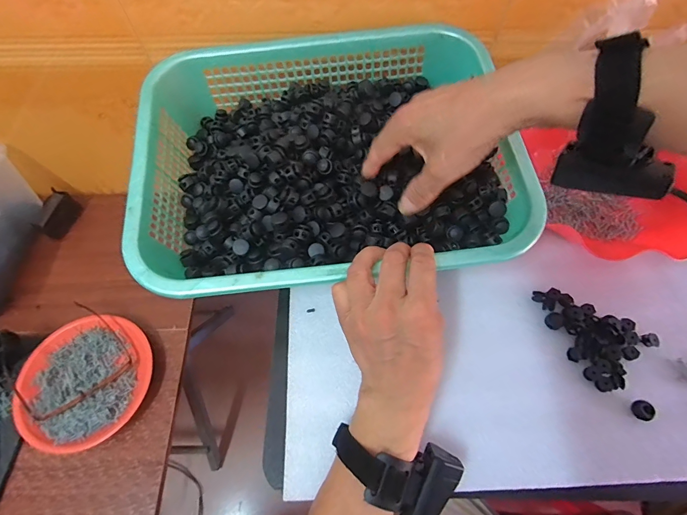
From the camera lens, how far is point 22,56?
0.501 metres

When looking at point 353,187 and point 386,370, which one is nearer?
point 386,370

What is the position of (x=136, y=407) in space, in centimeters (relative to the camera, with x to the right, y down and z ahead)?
(-31.0, 22.5, 55.3)

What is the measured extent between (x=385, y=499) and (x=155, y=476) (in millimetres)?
408

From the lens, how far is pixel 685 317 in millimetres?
391

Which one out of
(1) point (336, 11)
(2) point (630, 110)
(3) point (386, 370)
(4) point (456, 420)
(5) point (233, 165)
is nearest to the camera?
(2) point (630, 110)

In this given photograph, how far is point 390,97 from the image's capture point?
444mm

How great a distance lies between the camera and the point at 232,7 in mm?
436

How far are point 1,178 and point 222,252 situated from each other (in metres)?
0.594

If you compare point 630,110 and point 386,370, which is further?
point 386,370

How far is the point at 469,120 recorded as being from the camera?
0.863ft

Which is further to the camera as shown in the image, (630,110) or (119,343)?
(119,343)

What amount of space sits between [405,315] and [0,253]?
0.729 metres

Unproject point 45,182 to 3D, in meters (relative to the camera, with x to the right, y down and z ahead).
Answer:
(-0.572, -0.145, 0.708)

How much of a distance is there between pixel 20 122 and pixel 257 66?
0.447m

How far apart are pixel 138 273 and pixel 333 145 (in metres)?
0.239

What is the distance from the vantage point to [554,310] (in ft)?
1.289

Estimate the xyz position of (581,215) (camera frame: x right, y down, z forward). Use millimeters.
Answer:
(287, -51, 445)

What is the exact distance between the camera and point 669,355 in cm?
37.3

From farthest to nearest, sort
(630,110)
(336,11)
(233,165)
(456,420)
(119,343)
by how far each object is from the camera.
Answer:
(119,343), (336,11), (233,165), (456,420), (630,110)

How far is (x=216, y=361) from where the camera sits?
1.078 meters

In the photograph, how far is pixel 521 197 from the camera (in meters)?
0.358
